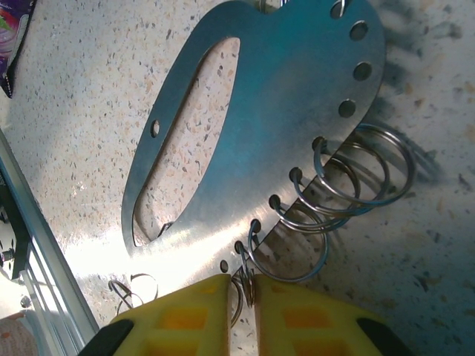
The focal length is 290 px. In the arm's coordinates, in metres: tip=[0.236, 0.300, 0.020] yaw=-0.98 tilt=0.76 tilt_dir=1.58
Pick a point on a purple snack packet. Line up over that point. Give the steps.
Purple snack packet: pixel (15, 11)
Going straight down, the gripper lands at: (247, 286)
Error right in the picture: about -0.204 m
Error up in the picture: about 0.152 m
Picture right, in the arm's axes = (cos(yaw), sin(yaw)) = (cos(-0.98), sin(-0.98)) = (0.557, -0.830)
Picture up, in the arm's axes = (-sin(yaw), cos(yaw)) = (0.830, 0.557)
Move = error right * picture right + error up * picture up = -0.204 * (0.557, -0.830) + 0.152 * (0.830, 0.557) = (0.013, 0.254) m
New position = tip + move = (0.236, 0.300) + (0.013, 0.254) = (0.249, 0.554) m
Distance to move = sqrt(0.013^2 + 0.254^2) = 0.254 m
Lined up already (within 0.02 m)? 0.254 >= 0.02, so no
